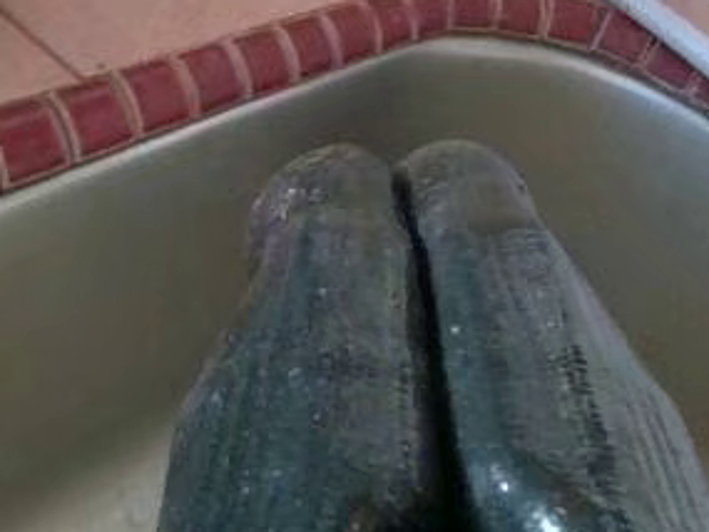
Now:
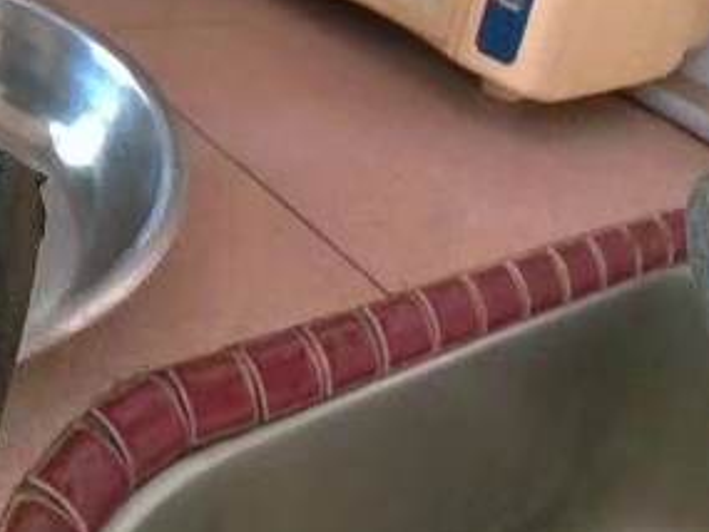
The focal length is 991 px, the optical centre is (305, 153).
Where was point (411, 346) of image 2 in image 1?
[107, 134]
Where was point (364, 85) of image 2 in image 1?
out of view
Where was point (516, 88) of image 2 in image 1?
out of view
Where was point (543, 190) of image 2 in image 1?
out of view
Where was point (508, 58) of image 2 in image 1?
out of view
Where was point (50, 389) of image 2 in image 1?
out of view
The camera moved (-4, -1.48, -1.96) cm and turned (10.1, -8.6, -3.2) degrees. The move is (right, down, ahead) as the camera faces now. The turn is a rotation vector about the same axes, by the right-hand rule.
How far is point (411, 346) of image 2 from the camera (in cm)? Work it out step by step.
Same point in image 1: (107, 134)
Lens distortion: small
Corrected for the turn = (107, 134) rotated by (-10.1, 8.6, 3.2) degrees = (254, 302)
Shift in x = 254 − 411 = -157 px
Pixels from centre = 254 − 305 = -51 px
Depth = (focal length × move right − pixels from centre × move ahead) / shift = (991 × (-4) − (-51) × (-1.96)) / (-157) = (-3964 − 99.96) / (-157) = -4063.96 / (-157) = 25.9 cm
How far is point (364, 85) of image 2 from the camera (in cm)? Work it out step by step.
Same point in image 1: out of view, so can't triangulate
Depth ≈ 38.2 cm
